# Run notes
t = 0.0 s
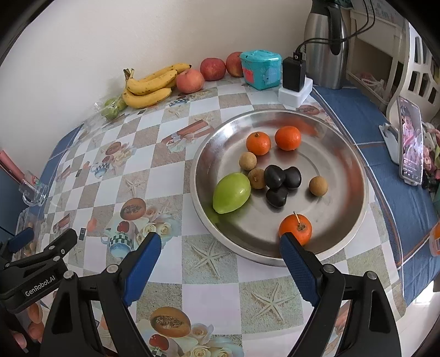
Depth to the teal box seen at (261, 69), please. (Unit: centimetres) It's 29.5 centimeters away.
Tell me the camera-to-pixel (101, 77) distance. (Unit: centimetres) Around 40.8 centimeters.
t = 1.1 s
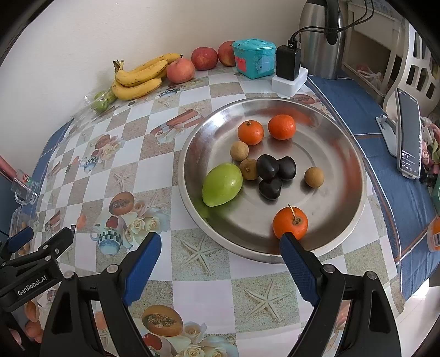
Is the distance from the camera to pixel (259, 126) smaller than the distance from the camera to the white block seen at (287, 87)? yep
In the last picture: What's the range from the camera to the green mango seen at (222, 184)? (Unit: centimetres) It's roughly 18.1 centimeters from the lens.
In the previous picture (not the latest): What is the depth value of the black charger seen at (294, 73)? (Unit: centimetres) It's about 24.2 centimeters away.
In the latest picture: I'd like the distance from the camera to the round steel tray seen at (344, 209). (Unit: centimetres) Around 15.9 centimeters.
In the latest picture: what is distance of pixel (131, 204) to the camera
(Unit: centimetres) Estimated at 22.7 centimeters.
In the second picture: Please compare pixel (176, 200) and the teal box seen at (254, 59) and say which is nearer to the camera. Going with pixel (176, 200).
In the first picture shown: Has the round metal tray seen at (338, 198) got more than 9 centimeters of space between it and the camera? yep
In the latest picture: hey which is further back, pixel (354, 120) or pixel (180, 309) Pixel (354, 120) lies farther out.
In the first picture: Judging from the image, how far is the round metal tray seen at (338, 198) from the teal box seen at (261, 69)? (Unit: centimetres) Estimated: 30.5 centimeters.
